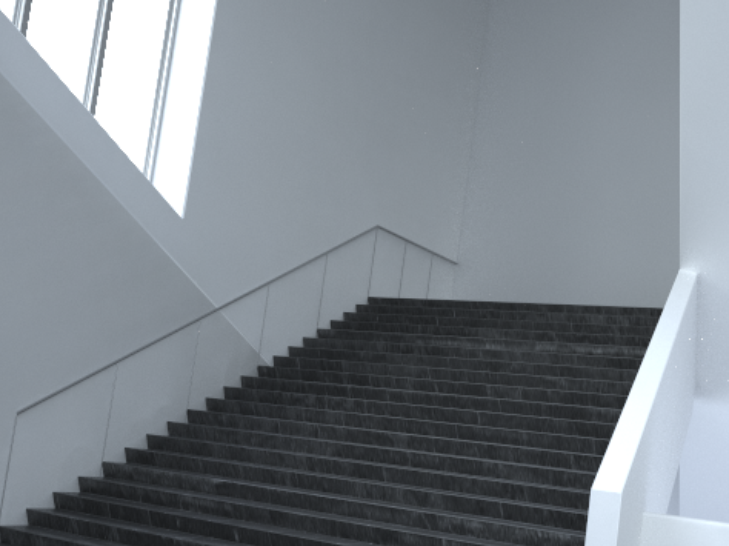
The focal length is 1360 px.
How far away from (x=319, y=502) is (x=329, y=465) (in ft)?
3.26

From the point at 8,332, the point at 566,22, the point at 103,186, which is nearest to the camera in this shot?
the point at 8,332

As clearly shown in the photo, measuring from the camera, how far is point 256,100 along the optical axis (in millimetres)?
17593

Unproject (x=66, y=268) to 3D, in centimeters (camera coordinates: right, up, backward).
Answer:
(-303, 5, -1447)

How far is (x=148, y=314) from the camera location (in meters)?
15.8

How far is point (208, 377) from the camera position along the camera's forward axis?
1704 centimetres

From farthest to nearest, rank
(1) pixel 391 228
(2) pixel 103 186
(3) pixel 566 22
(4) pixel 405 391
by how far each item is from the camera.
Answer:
(3) pixel 566 22, (1) pixel 391 228, (4) pixel 405 391, (2) pixel 103 186

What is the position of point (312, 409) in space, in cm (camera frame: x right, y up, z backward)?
(-58, -157, -1579)

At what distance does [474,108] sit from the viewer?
79.8 ft

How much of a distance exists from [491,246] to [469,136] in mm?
2095

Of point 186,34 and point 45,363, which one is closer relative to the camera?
point 45,363

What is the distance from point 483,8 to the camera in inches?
961

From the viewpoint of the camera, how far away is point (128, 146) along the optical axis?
16.3 metres

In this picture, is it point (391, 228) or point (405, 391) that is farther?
point (391, 228)

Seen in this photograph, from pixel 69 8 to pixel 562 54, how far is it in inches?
414

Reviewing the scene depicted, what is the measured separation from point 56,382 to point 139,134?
136 inches

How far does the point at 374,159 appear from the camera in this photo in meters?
20.8

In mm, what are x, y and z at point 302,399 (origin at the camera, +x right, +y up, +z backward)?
(-730, -1505, -16462)

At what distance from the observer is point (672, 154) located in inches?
848

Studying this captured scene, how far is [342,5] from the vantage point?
64.0 ft

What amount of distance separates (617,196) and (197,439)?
9.14 metres

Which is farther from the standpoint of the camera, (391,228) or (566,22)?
(566,22)

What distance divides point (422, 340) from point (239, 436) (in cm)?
360
